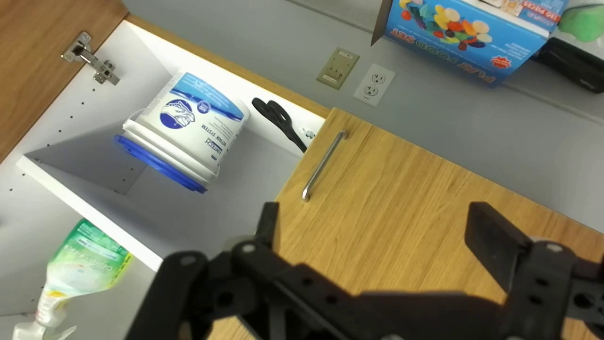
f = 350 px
Query: Which object has the greater depth, the wall cabinet at pixel <245, 184> or the surface at <214, 276>?
Result: wall cabinet at pixel <245, 184>
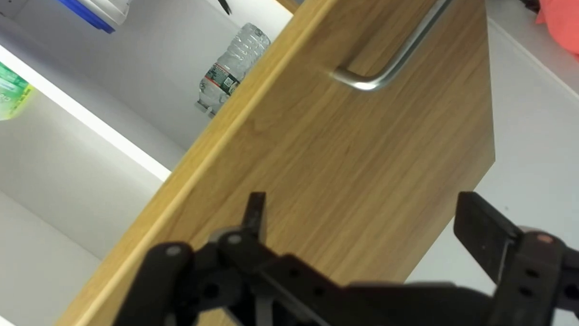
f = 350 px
Query: Which object has the greater depth, the blue lid at pixel <80, 9> or the white cabinet at pixel <140, 82>?
Result: white cabinet
